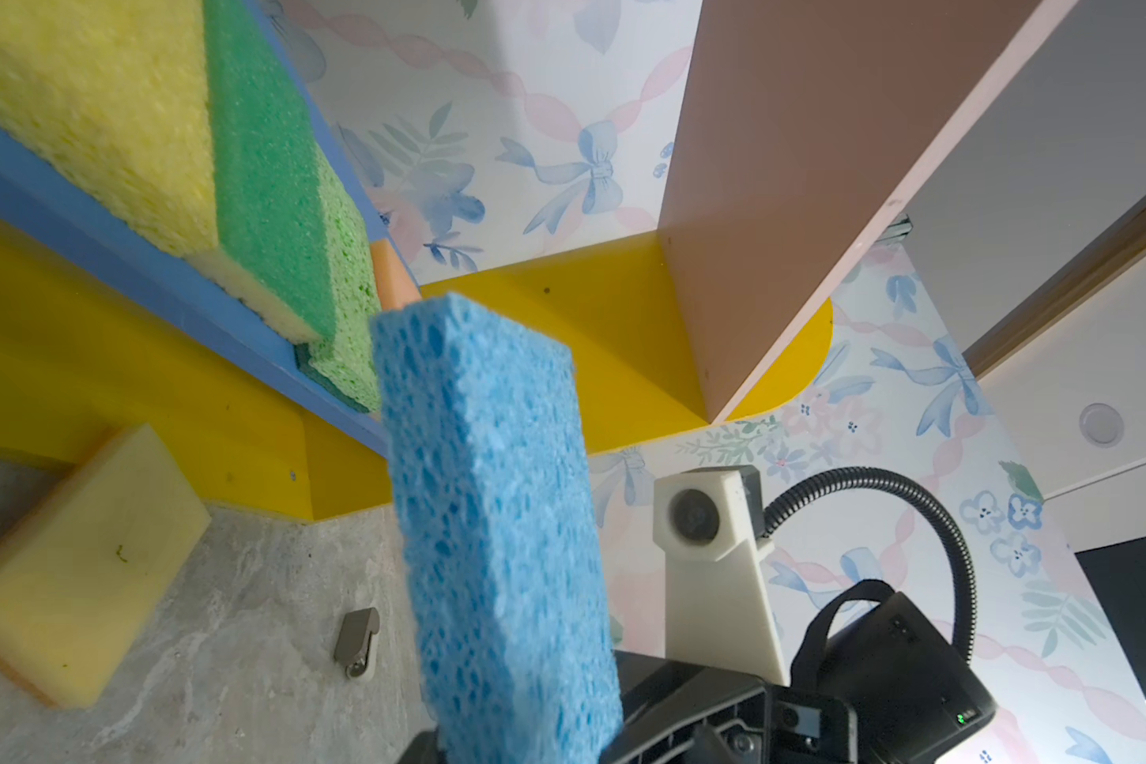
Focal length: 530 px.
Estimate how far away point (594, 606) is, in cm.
14.5
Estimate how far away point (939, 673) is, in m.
0.222
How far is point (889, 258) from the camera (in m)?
0.949
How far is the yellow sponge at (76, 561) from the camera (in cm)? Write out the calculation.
True span ≈ 7.1 cm
Endpoints: (32, 512), (139, 630)
Apparent span = √((139 - 32)² + (630 - 512)²) = 159 px
Distance from the camera = focal length · true span / apparent span = 530 · 7.1 / 159 = 23.7 cm
